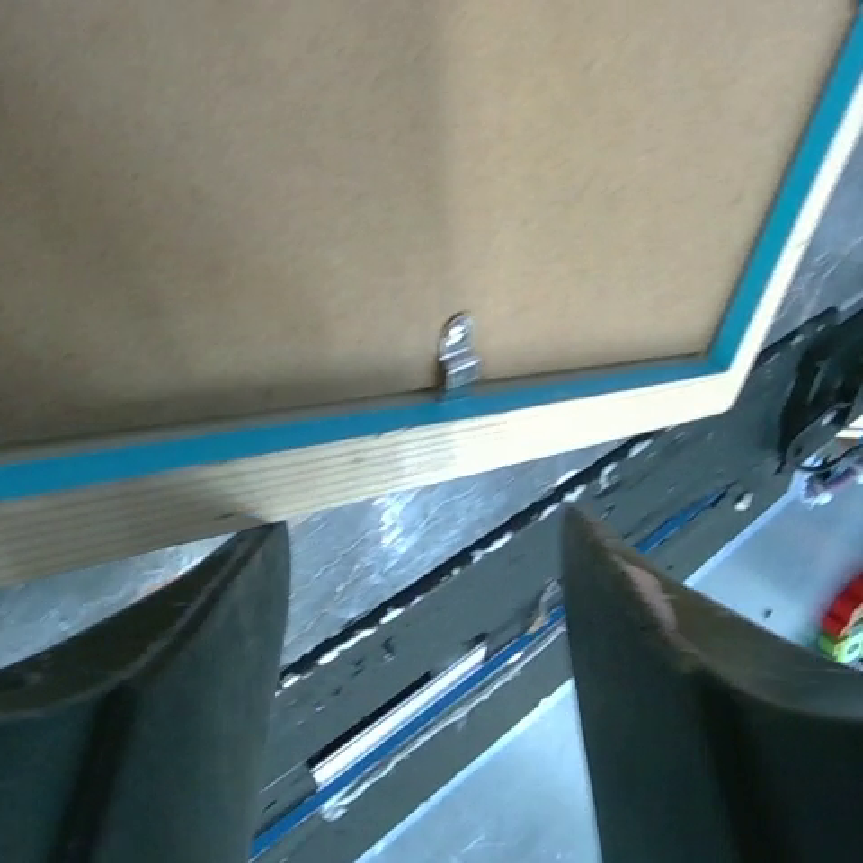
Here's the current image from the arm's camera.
Left/right offset of the brown backing board near [53, 216] with respect to the end effector? I need it in centimetres. Use signs: + is left.
Answer: +4.7
Please report the left/right offset of the small metal clip from the gripper. I need it in centimetres. Positive means left.
Answer: -0.8
Forward distance along the approach axis, fingertips to the small metal clip? I need it in centimetres.
Answer: 3.7
Find the distance between the brown backing board near [53, 216] and the camera. I need it in centimetres.
Answer: 9.9
